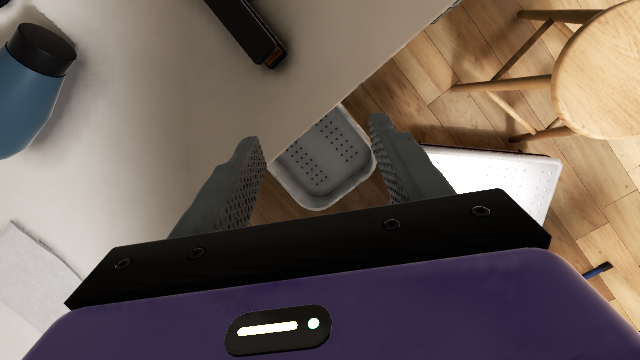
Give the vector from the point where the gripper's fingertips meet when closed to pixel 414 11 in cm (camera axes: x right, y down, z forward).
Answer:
(11.4, -17.4, 14.9)

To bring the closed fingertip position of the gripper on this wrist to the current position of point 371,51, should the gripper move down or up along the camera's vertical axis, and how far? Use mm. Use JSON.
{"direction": "up", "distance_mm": 135}

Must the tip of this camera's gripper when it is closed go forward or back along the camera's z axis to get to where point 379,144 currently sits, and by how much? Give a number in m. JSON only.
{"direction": "back", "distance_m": 0.043}

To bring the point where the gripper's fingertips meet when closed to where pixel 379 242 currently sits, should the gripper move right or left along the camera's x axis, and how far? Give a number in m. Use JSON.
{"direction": "right", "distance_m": 0.017}

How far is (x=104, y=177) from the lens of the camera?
44.3cm

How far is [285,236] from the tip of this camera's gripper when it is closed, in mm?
118

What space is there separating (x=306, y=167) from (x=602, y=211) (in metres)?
1.21

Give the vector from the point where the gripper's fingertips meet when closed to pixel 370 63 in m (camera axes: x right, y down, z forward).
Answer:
(0.066, -0.121, 0.170)

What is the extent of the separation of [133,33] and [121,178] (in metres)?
0.21

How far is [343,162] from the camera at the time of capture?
1.15 meters

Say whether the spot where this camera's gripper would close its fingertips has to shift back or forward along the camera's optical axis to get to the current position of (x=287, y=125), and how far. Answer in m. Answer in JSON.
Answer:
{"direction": "forward", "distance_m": 0.204}

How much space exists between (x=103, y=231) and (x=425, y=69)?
1077 mm

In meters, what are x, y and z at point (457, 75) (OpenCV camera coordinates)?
(0.510, -0.388, 1.051)

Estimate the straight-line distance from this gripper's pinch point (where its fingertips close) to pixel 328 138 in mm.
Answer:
958

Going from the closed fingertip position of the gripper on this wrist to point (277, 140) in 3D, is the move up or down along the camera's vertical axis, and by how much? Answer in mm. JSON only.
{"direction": "up", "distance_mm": 31}

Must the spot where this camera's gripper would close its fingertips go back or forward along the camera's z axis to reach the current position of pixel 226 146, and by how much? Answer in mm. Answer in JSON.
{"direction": "forward", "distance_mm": 223}

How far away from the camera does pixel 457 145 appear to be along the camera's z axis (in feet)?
3.70

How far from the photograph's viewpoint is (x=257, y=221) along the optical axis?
1.32 m

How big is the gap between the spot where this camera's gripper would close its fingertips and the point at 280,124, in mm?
218

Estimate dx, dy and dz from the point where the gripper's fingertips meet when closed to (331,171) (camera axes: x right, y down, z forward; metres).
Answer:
(0.050, -0.011, 0.986)
